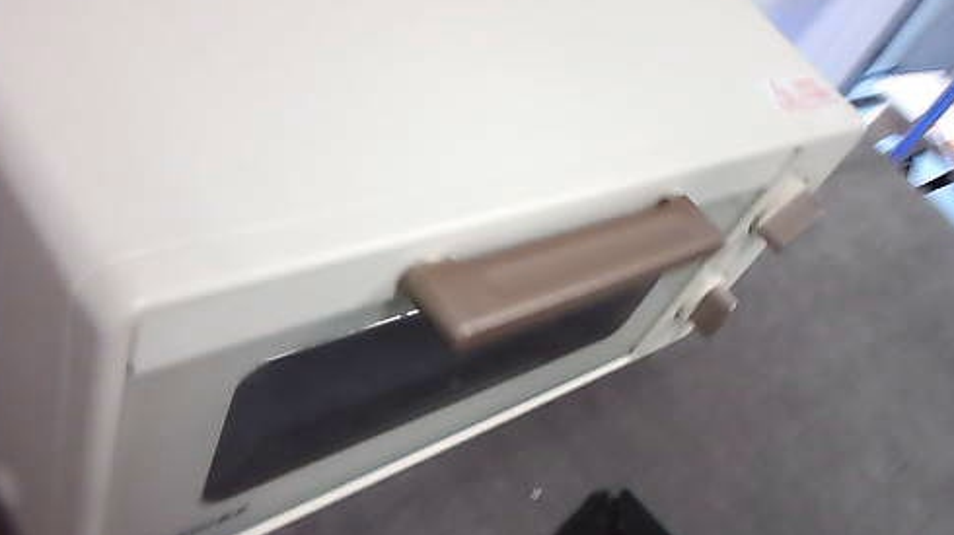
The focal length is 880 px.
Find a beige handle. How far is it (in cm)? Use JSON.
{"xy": [555, 271], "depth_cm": 28.0}
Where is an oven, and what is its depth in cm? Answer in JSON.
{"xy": [361, 166], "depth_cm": 24.8}
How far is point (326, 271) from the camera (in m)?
0.229
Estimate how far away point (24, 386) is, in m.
0.245
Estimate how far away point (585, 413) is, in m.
0.514
